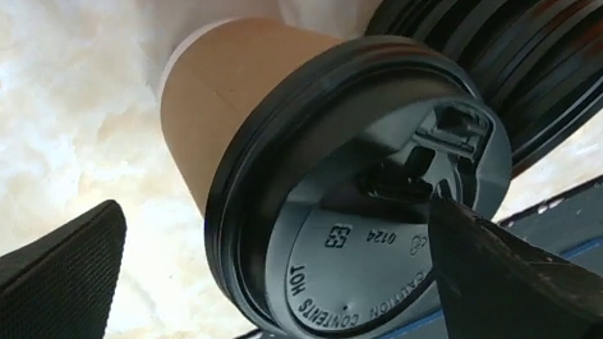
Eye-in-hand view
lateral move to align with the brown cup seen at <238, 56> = left: 1.2 centimetres
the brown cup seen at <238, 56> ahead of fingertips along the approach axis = 5.0 centimetres
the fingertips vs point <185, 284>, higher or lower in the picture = higher
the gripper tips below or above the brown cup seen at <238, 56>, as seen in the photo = below
